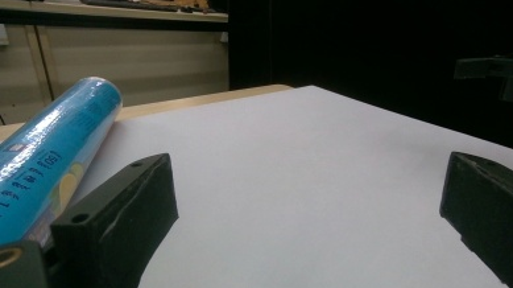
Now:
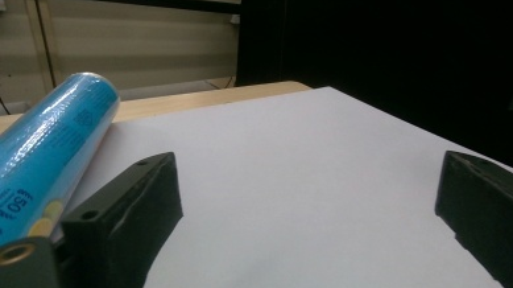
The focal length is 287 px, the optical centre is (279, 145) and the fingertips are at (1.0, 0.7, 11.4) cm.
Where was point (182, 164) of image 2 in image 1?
[177, 163]
